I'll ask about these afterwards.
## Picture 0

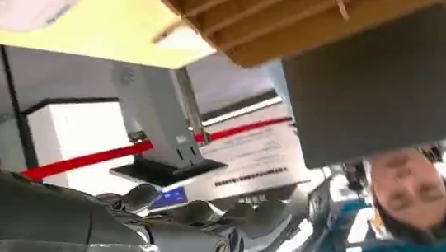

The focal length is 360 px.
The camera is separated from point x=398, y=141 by 33.1 centimetres.
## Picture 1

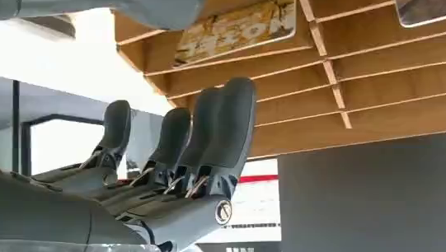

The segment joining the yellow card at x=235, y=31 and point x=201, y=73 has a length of 7.9 centimetres.
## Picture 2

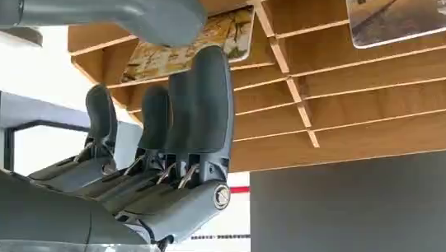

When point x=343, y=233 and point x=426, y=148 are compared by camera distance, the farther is point x=343, y=233.
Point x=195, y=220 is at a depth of 12.5 centimetres.
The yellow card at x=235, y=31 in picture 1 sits 16.0 centimetres from the camera.
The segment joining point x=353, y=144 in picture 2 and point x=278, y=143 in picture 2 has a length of 5.1 centimetres.
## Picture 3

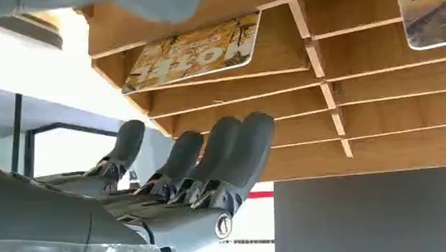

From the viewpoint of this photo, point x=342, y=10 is 15.4 centimetres away.
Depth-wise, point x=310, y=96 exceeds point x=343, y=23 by 5.6 centimetres.
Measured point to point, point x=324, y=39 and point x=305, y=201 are 16.5 centimetres apart.
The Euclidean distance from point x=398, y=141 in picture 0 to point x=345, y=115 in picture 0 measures 5.1 centimetres.
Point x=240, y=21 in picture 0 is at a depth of 31.9 centimetres.
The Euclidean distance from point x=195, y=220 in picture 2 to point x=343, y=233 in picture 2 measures 20.7 centimetres.
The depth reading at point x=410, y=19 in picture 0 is 33.3 centimetres.
